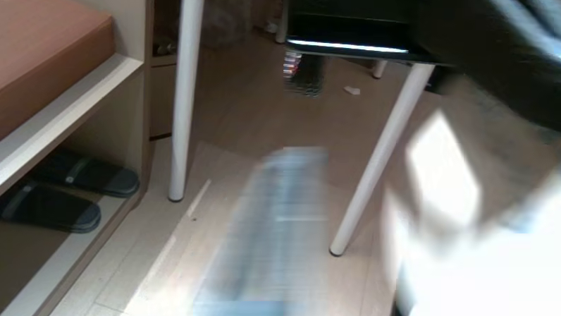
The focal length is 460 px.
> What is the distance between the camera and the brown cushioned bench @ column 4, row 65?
28.6 inches
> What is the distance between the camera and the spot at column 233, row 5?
68.7 inches
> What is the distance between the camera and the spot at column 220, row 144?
57.7 inches
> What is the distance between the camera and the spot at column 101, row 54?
36.6 inches
